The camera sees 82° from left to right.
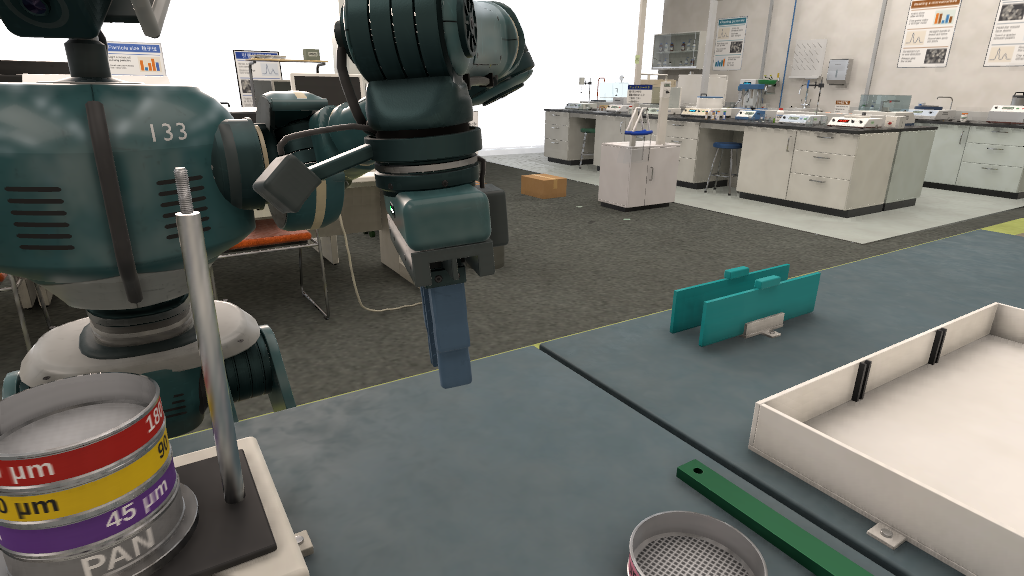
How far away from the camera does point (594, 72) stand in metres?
10.693

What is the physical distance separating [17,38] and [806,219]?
8458 mm

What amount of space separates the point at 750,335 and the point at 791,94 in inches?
385.38

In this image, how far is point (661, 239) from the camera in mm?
4676

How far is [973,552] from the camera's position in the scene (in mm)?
489

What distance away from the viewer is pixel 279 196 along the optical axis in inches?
12.17

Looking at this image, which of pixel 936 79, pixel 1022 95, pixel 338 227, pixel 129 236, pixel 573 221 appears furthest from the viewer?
pixel 936 79

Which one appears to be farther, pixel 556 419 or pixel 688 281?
pixel 688 281

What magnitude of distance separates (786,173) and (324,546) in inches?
246.71

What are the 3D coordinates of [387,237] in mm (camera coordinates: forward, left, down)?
(3746, 791, -321)

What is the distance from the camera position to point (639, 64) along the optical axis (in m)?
5.215

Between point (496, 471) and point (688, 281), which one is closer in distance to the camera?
point (496, 471)

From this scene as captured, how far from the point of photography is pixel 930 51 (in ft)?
25.067

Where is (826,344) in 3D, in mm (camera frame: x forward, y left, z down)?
(944, -504, 90)

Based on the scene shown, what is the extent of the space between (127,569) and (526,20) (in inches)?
407.86

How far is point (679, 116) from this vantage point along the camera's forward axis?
7.294 meters

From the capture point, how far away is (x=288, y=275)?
12.066ft

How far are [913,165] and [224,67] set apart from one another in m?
8.068

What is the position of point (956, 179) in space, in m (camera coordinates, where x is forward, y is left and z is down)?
(7.026, -5.299, -1.293)

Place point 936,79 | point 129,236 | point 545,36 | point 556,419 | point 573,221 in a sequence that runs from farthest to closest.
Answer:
point 545,36, point 936,79, point 573,221, point 556,419, point 129,236

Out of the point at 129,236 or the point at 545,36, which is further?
the point at 545,36

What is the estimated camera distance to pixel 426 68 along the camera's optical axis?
32.0 centimetres

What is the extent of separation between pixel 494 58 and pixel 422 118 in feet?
0.539
